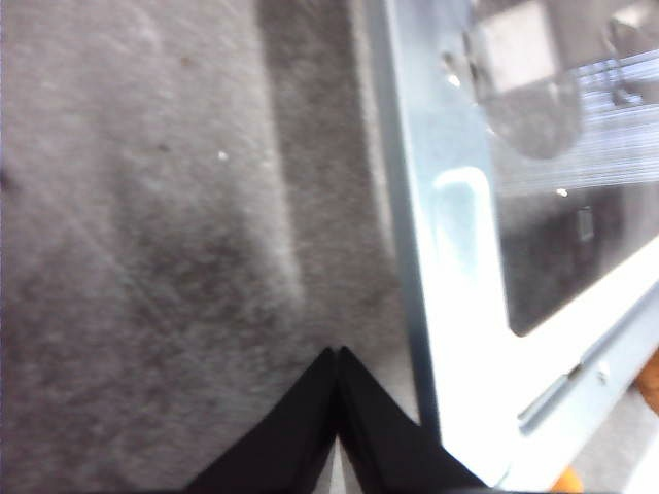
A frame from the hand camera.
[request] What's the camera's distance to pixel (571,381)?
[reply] 13.8 cm
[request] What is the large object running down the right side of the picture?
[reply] A shiny, silvery frame with a rounded-corner opening
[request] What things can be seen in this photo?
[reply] A mottled grey surface, a shiny silvery frame with an opening, a dark pointed gripper part, and bits of something orange at the edge.
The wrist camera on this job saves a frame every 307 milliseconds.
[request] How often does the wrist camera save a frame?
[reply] It saves a frame every 307 milliseconds.
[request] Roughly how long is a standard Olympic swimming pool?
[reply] 50 metres
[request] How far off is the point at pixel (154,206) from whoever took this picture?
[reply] 9.6 cm
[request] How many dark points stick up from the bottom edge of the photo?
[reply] One
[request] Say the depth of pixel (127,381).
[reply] 9.3 cm
